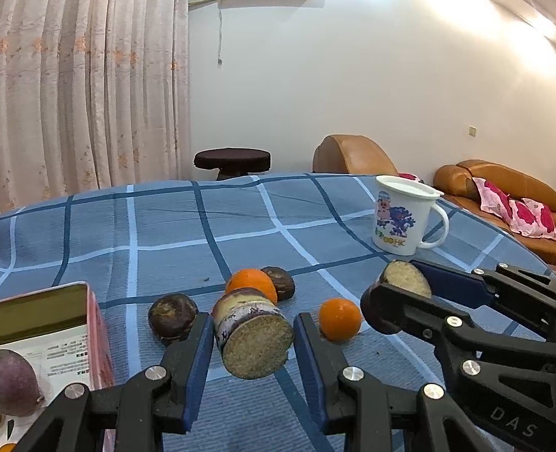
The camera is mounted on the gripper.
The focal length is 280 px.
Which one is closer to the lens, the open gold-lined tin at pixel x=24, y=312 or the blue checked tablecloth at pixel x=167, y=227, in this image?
The open gold-lined tin
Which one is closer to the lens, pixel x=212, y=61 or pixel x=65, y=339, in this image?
Pixel x=65, y=339
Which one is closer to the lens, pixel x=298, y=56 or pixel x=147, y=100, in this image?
Pixel x=147, y=100
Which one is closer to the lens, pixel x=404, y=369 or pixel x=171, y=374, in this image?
Pixel x=171, y=374
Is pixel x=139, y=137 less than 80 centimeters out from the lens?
No
